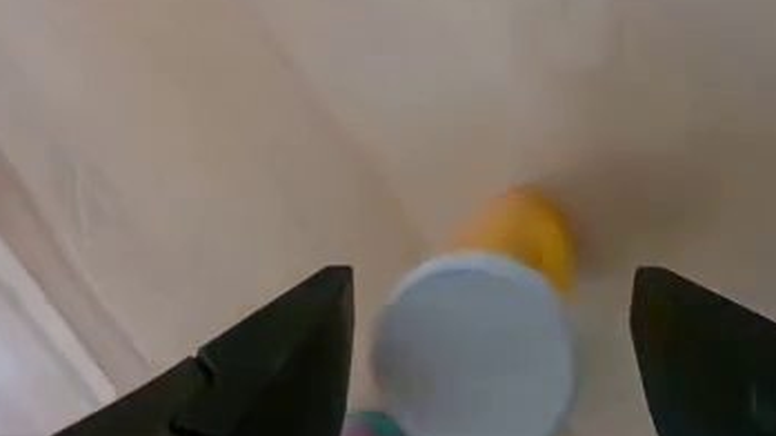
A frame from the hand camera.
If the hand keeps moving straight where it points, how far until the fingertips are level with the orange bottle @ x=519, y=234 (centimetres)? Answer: 2.0
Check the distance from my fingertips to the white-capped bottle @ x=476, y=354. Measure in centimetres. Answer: 1.7
